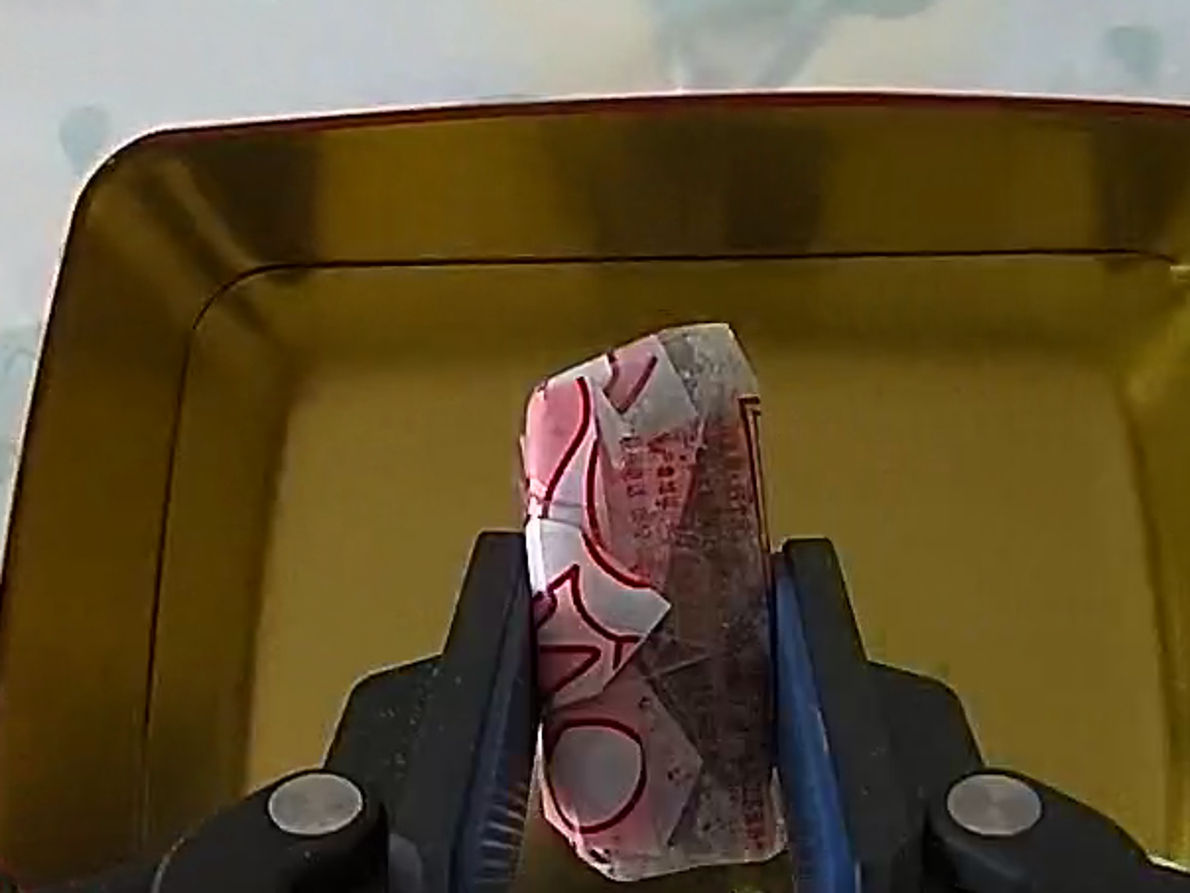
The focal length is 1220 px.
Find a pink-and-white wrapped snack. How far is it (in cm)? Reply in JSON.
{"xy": [659, 619], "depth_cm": 10.2}
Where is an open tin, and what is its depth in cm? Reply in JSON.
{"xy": [1058, 209], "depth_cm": 18.0}
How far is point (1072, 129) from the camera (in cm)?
15.8
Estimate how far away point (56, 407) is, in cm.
14.6
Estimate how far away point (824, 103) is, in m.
0.156
